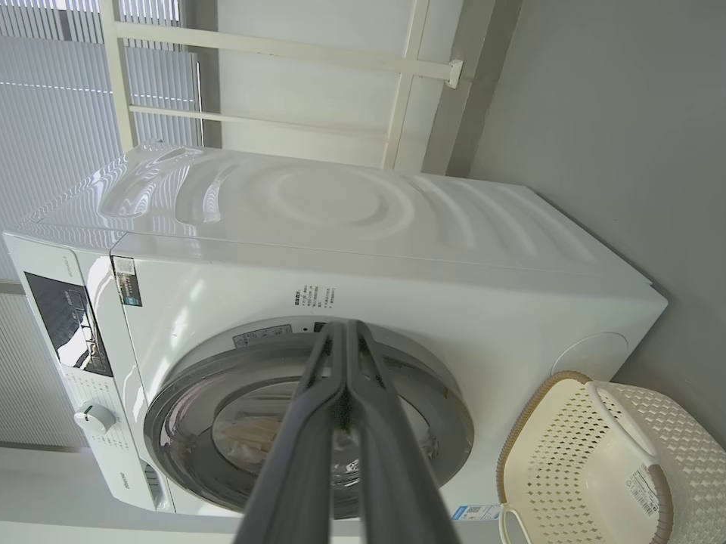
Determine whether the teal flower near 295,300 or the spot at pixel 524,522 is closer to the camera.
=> Not in the image
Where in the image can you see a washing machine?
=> 379,249
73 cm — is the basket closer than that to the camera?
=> Yep
